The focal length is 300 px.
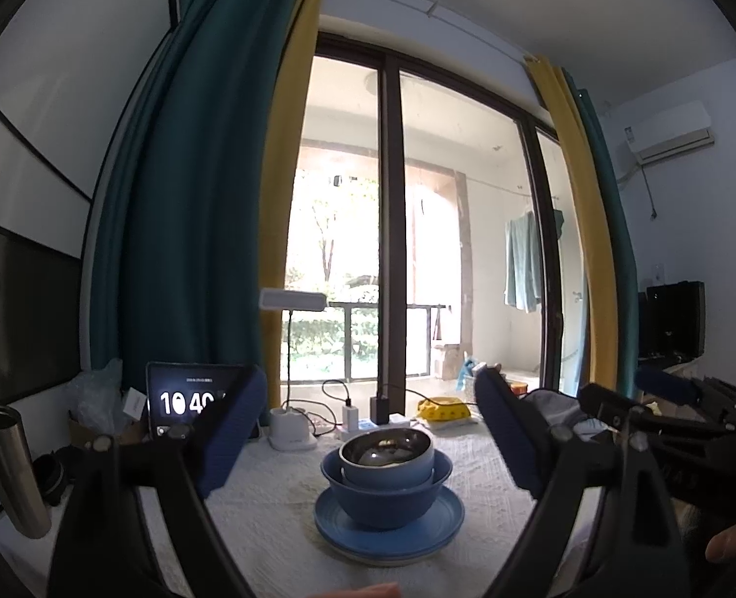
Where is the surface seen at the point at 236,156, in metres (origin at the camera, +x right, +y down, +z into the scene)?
(-0.316, -0.340, 0.610)

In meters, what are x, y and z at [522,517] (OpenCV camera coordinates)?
(0.221, 0.315, 0.301)

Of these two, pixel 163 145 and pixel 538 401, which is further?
pixel 538 401

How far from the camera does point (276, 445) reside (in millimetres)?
575

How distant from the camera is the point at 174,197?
0.563m

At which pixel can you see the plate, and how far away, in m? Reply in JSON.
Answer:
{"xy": [391, 543], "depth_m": 0.266}

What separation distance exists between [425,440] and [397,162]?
89.5 cm

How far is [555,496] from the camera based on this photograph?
46 millimetres

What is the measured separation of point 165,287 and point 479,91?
1.581 meters

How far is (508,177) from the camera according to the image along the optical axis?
61.52 inches

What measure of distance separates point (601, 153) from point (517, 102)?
0.548 m

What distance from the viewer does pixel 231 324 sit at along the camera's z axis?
63.3 cm

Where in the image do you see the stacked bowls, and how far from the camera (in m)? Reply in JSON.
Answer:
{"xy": [386, 473], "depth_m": 0.291}

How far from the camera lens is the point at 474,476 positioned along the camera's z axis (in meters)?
0.452

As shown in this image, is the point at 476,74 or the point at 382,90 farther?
the point at 476,74

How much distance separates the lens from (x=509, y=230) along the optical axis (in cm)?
210.6

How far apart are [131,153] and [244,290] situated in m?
0.465

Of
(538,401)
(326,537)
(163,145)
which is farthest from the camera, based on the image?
(538,401)

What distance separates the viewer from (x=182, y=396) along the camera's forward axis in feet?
1.720
